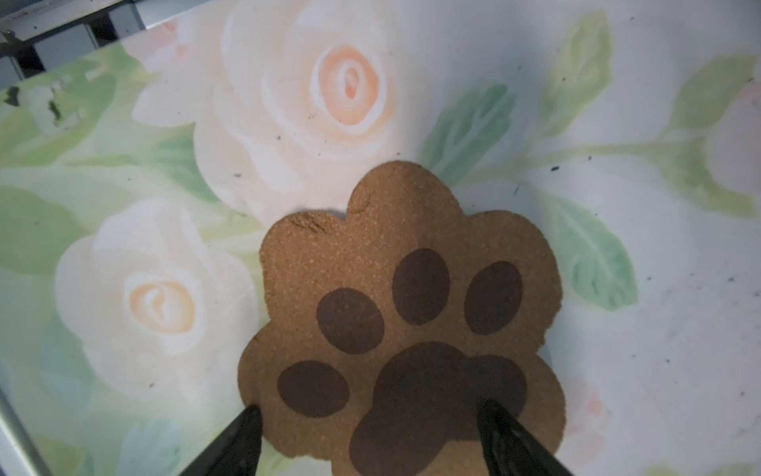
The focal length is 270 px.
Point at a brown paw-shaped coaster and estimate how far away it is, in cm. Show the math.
Location: (413, 294)
Opposite edges: (271, 318), (553, 318)
Size in pixels = 553 - 271 = 282 px
Real size: about 10.1 cm
Depth = focal length * real size / size in pixels = 270 * 10.1 / 282 = 9.7 cm
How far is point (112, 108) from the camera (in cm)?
8.4
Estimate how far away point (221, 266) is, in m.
0.09
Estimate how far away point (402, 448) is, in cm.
9.7
